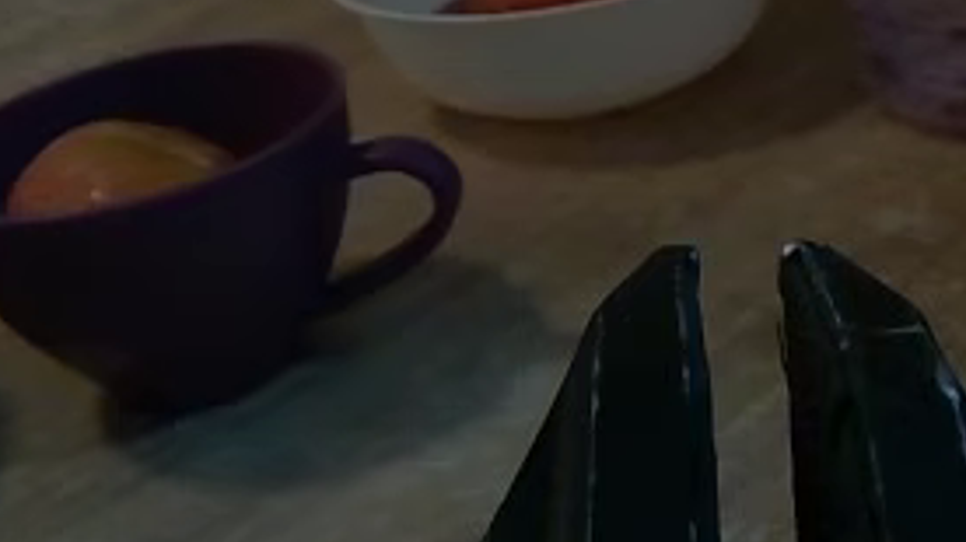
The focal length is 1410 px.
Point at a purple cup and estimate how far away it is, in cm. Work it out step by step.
Pixel: (180, 298)
Opposite edges: (15, 329), (342, 77)
Span in the image = sqrt((342 - 15)^2 + (329 - 77)^2) = 413 px
Physical span ≈ 9.3 cm
Distance = focal length * physical span / span in the image = 1410 * 9.3 / 413 = 31.8 cm
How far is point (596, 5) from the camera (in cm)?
40.8
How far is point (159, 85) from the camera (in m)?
0.368
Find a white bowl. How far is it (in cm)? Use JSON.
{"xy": [614, 54], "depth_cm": 42.3}
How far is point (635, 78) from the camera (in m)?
0.433
